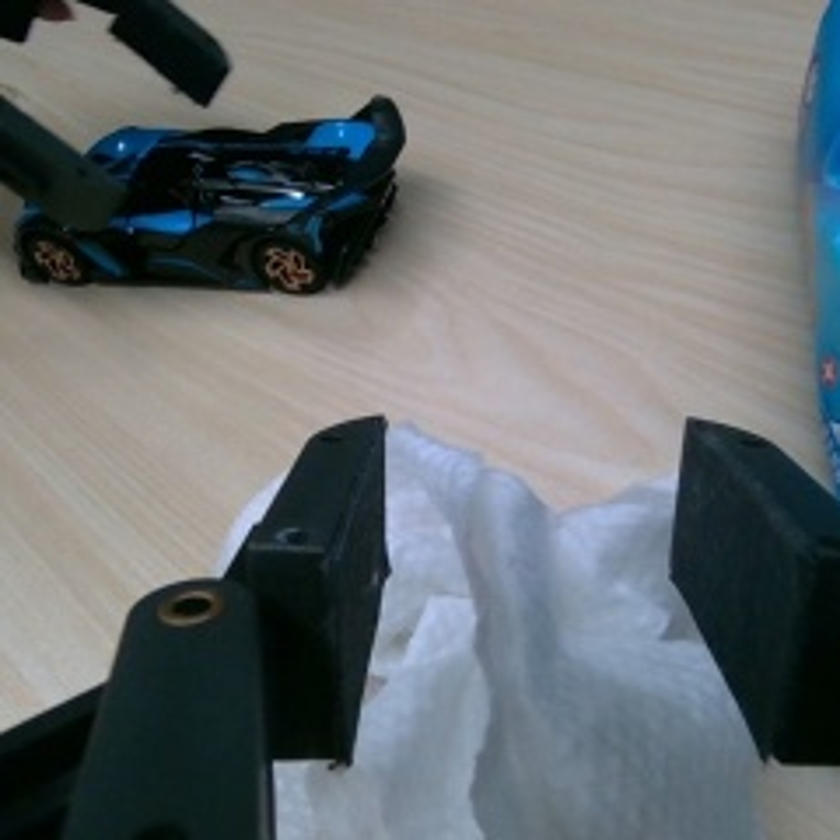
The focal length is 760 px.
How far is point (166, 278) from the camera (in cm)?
25.8
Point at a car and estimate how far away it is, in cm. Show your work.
Pixel: (253, 208)
Edge pixels: (17, 233), (392, 190)
Span in pixels = sqrt((392 - 17)**2 + (233 - 190)**2) = 377 px
Physical span ~ 12.9 cm
Depth = focal length * physical span / span in pixels = 760 * 12.9 / 377 = 26.0 cm
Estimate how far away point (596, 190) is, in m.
0.264
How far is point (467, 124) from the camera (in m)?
0.308
